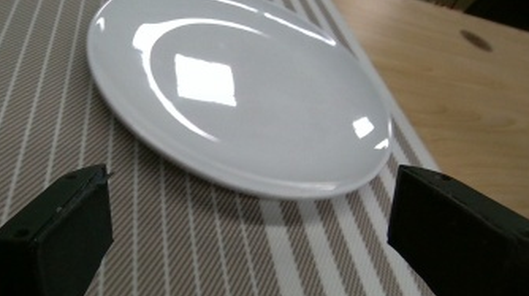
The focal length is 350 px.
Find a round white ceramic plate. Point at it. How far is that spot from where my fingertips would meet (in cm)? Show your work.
Where the fingertips would meet: pixel (249, 186), depth ≈ 11.4 cm
Round white ceramic plate: pixel (233, 86), depth ≈ 23.2 cm
Forward = object depth − fingertip depth = 23.2 − 11.4 = 11.8 cm
Right of the fingertips ≈ -0.1 cm
Down from the fingertips ≈ -5.9 cm
Total distance = √(forward² + right² + down²) = √(11.8² + (-0.1)² + (-5.9)²) = 13.2 cm
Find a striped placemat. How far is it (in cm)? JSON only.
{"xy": [238, 273], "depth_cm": 15.1}
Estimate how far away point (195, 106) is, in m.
0.207
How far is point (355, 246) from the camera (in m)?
0.181
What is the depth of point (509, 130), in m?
0.322
